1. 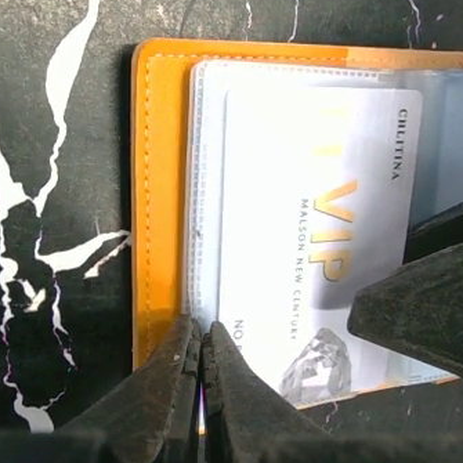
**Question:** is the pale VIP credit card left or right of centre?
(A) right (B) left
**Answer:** A

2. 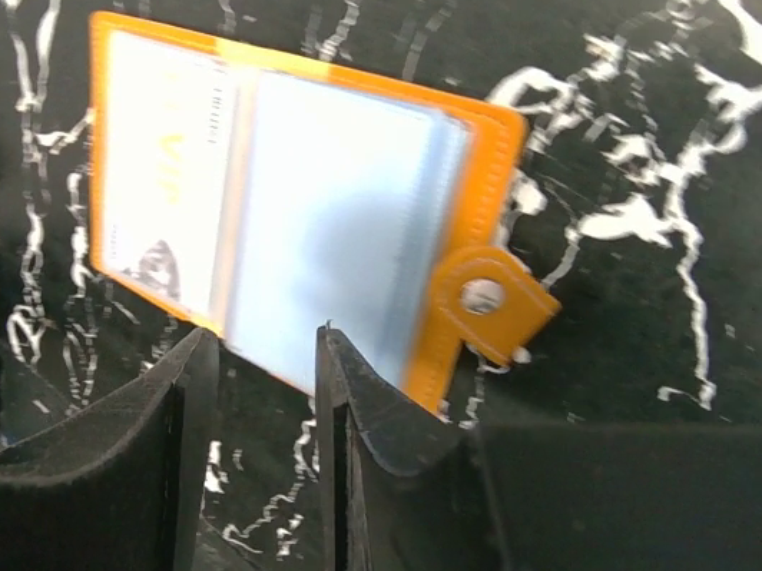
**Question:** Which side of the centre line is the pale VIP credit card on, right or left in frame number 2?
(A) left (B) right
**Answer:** A

